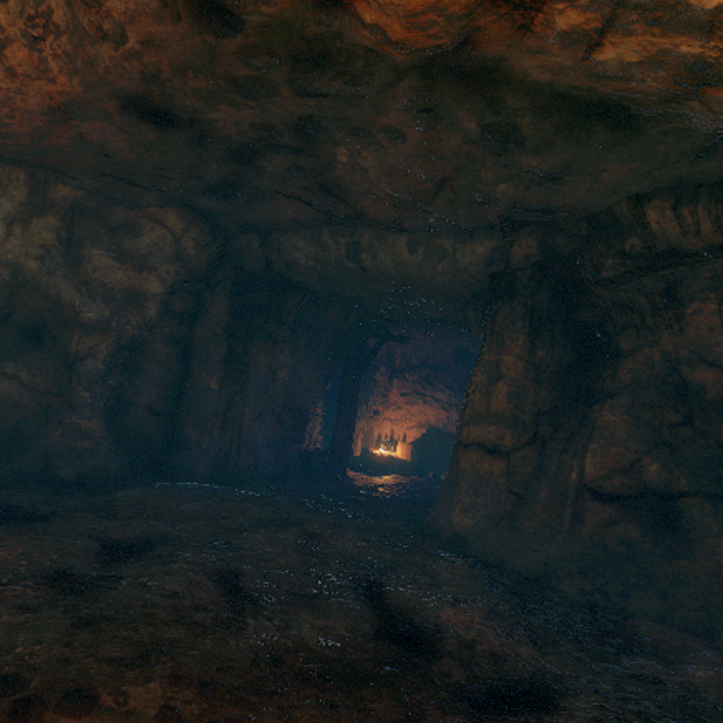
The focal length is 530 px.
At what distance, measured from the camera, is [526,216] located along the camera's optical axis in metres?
7.82

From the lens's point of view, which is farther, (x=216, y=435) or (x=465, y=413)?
(x=216, y=435)

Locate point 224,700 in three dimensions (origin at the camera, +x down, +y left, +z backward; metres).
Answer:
(2.03, 0.82, -3.19)

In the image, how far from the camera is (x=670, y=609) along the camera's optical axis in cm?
639

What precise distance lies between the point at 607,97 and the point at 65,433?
30.5ft

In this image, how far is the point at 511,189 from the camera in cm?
708

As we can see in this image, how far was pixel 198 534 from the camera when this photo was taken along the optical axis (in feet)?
22.4

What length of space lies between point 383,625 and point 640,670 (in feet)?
7.89

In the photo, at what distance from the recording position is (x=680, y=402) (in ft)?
24.8

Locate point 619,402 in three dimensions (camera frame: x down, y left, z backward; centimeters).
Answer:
(58, -374, -764)

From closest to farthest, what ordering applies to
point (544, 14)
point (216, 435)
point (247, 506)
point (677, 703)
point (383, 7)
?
point (383, 7), point (544, 14), point (677, 703), point (247, 506), point (216, 435)

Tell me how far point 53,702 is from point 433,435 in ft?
54.3

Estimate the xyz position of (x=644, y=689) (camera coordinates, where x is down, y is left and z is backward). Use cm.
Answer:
(277, -240, -448)

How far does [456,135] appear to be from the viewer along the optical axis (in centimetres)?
605

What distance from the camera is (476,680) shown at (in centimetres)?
415

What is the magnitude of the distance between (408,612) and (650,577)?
3.84 metres

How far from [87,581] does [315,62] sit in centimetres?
500

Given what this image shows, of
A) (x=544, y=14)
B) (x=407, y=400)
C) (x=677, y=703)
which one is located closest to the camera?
(x=544, y=14)

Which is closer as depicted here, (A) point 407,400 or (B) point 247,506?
(B) point 247,506

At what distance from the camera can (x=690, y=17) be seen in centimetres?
334

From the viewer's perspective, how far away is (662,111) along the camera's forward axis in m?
4.62

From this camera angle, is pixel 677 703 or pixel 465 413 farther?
pixel 465 413

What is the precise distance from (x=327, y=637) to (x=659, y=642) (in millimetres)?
3753
